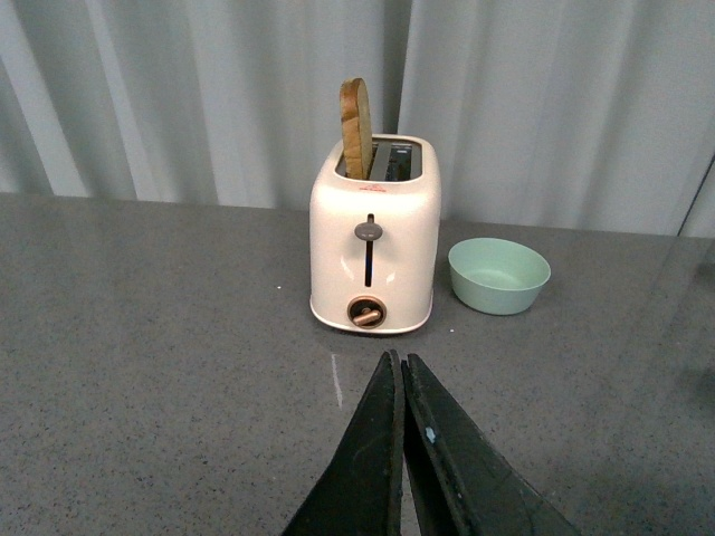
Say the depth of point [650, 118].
Close to 62.3 cm.

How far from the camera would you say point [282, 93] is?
67.4 cm.

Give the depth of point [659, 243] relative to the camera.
That's 68.9 cm.

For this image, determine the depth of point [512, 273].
I'd estimate 57.6 cm.

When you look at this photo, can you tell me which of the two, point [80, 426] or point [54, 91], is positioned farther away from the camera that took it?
Point [54, 91], I'd say.

